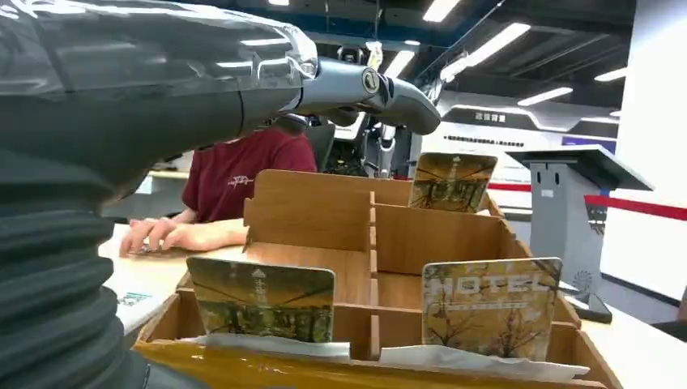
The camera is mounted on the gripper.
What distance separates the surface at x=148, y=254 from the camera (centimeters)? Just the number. 49.2
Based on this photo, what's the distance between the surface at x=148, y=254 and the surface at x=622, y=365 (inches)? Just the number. 21.4
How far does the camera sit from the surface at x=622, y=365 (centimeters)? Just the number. 28.0
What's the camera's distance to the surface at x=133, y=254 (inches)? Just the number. 18.9
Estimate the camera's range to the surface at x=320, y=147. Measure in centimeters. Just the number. 102.3
